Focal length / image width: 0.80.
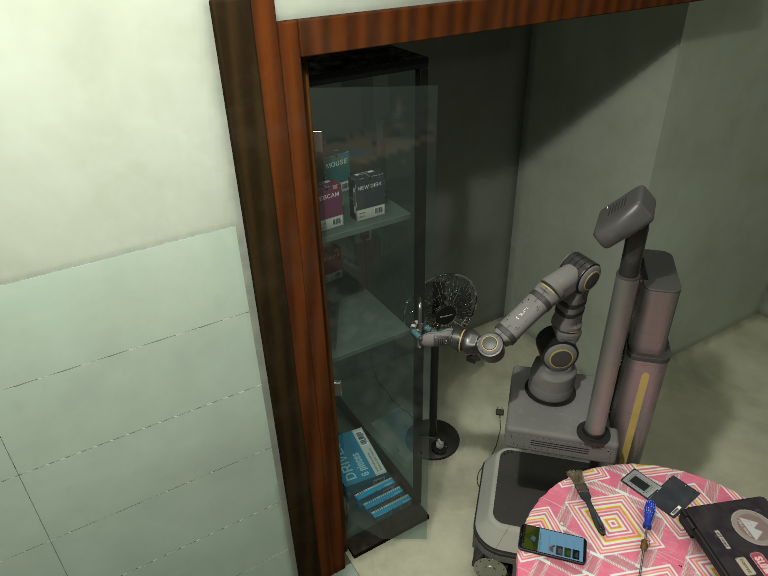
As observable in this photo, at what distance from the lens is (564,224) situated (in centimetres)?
278.3

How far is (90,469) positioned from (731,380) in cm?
273.5

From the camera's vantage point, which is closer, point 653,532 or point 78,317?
point 78,317

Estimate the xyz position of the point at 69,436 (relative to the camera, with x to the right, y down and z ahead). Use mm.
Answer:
(-694, 328, 1374)

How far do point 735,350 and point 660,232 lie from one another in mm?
1013

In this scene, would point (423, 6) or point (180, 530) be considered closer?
point (423, 6)

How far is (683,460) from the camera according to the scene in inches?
98.82

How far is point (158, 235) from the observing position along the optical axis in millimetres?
1278

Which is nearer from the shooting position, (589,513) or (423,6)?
(423,6)

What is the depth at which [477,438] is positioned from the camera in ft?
8.64

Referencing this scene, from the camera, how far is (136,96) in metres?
1.14

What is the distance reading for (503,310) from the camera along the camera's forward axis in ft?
11.05

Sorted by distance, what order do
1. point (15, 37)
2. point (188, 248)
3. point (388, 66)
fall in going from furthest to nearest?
1. point (388, 66)
2. point (188, 248)
3. point (15, 37)

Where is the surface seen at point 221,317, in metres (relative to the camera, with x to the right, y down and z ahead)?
(-0.375, 0.068, 1.438)

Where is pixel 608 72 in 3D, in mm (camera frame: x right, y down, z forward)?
(846, -812, 2346)

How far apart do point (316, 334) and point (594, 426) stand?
0.78 meters

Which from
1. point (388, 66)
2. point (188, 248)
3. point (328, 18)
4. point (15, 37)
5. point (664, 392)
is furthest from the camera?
point (664, 392)

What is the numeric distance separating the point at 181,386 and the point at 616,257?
6.075 ft

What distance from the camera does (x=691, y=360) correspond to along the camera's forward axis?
9.982 feet

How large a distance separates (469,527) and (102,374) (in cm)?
146.9

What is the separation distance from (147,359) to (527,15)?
1.19 metres

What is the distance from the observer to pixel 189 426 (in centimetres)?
153.2

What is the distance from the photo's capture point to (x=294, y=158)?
52.66 inches
